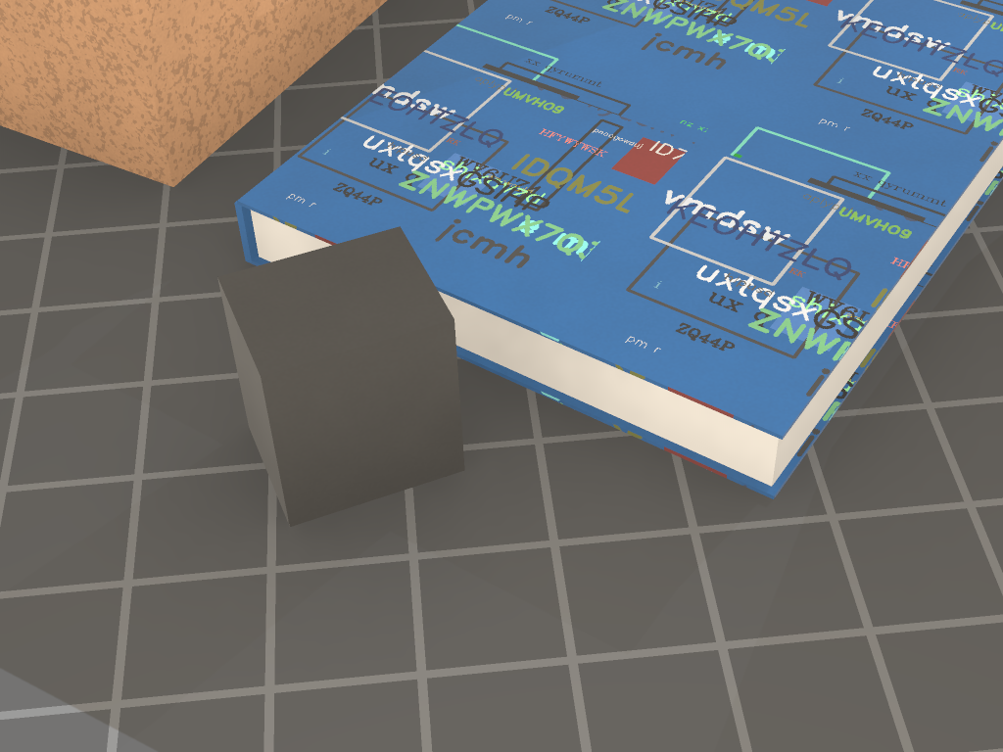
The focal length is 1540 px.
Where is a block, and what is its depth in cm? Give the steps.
Position in the image: (346, 373)
Opposite edges: (317, 250), (385, 495)
Apparent size = √((385 - 317)² + (495 - 250)²) = 254 px
Real size ≈ 4.9 cm
Depth = focal length · real size / apparent size = 1540 · 4.9 / 254 = 29.7 cm
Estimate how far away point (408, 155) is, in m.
0.351
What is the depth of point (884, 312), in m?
0.323
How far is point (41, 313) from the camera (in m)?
0.342
